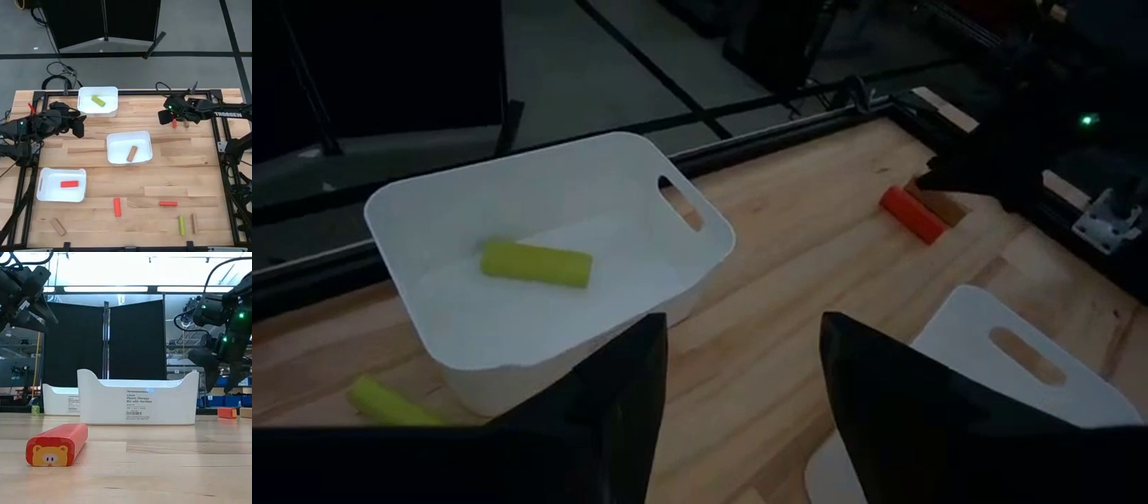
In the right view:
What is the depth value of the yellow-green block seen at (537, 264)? The depth is 34.1 cm.
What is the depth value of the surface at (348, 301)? The depth is 30.2 cm.
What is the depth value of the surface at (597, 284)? The depth is 35.9 cm.
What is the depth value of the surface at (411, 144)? The depth is 165.1 cm.
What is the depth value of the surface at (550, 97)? The depth is 202.1 cm.
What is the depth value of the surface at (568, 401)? The depth is 6.4 cm.
